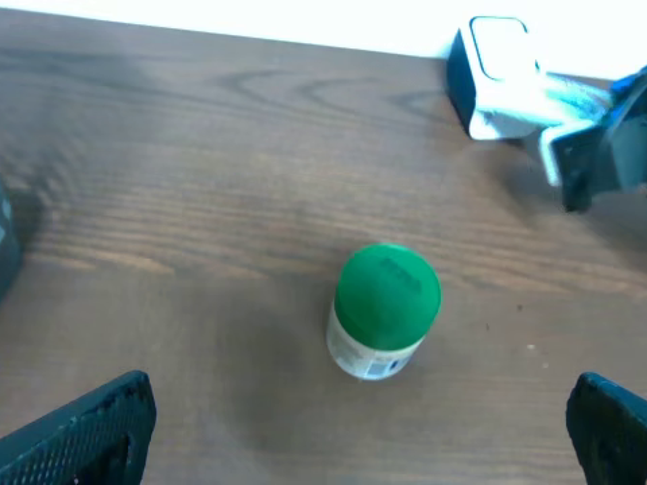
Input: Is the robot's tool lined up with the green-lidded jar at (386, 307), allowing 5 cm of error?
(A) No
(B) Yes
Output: A
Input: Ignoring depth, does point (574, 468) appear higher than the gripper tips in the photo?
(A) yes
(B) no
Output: B
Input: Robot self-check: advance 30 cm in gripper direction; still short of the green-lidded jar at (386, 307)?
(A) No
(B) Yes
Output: A
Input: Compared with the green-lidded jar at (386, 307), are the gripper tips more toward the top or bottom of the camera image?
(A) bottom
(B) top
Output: A
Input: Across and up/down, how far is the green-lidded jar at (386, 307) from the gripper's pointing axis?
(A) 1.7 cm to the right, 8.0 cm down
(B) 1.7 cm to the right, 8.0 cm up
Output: A
